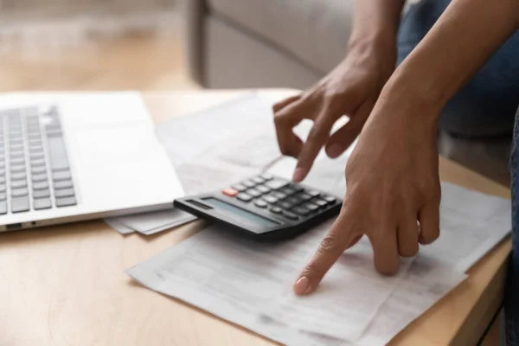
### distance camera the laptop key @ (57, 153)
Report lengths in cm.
~90.1 cm

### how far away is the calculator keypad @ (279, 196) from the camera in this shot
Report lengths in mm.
~830 mm

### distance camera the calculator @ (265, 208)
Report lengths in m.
~0.814 m

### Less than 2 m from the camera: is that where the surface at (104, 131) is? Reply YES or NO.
YES

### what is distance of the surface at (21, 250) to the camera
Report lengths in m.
~0.781 m

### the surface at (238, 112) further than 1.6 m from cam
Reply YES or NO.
NO

